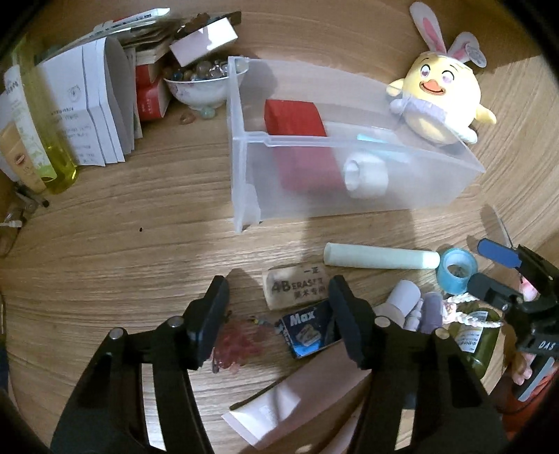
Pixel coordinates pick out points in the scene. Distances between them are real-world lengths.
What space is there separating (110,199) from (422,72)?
468 millimetres

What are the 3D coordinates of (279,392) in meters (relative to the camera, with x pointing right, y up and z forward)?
(0.000, -0.090, 0.090)

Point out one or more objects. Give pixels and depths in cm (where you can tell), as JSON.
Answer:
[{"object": "blue tape roll", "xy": [456, 271]}, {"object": "pale green stick", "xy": [381, 260], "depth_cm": 14.1}, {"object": "clear plastic bin", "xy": [241, 168]}, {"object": "yellow chick plush", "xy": [438, 105], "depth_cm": 22.6}, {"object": "red box", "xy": [293, 117], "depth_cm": 19.1}, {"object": "white tape roll", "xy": [365, 175], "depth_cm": 12.9}]

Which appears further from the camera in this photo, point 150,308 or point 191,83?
point 191,83

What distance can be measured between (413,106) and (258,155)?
297mm

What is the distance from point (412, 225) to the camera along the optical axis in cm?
18.1

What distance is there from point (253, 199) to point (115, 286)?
113 mm

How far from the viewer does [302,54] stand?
10.18 inches

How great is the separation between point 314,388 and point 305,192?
0.117 meters

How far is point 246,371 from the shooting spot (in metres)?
0.101

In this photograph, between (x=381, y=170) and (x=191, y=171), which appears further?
(x=191, y=171)

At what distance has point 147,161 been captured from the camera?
0.176 meters

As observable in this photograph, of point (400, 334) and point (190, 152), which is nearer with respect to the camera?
point (400, 334)

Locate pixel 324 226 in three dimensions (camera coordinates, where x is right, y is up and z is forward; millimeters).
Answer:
(35, 0, 164)

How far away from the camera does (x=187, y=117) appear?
0.218 m

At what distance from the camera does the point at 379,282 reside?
144 millimetres

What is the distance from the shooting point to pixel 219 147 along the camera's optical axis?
198mm

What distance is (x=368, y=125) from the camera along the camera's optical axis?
0.270m
